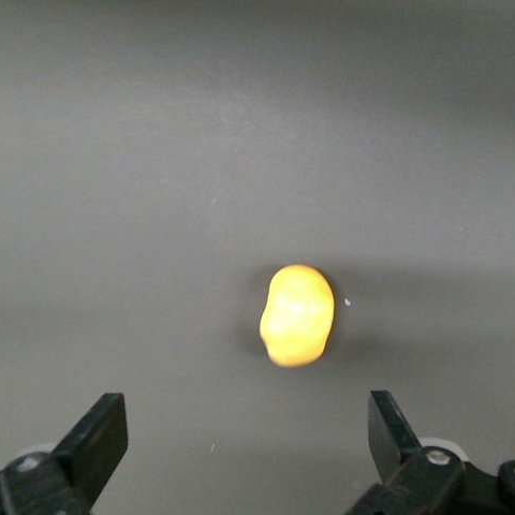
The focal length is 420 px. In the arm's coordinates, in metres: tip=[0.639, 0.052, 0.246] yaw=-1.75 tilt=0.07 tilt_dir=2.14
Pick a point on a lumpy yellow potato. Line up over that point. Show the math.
Lumpy yellow potato: at (296, 321)
Where the gripper would land: (275, 299)
Offset right in the image ≈ 0.019 m
Offset up in the image ≈ -0.019 m
Image right, in the arm's axes = (cos(yaw), sin(yaw)) = (cos(-1.75), sin(-1.75)) = (-0.178, -0.984)
Image up, in the arm's axes = (-sin(yaw), cos(yaw)) = (0.984, -0.178)
Move = offset right × image right + offset up × image up = 0.019 × (-0.178, -0.984) + (-0.019) × (0.984, -0.178) = (-0.022, -0.015) m
Target = tip + move = (0.639, 0.052) + (-0.022, -0.015) = (0.617, 0.037) m
Distance to move = √((-0.022)² + (-0.015)²) = 0.027 m
Lined up to begin with (within 0.02 m)? 0.027 ≥ 0.02, so no
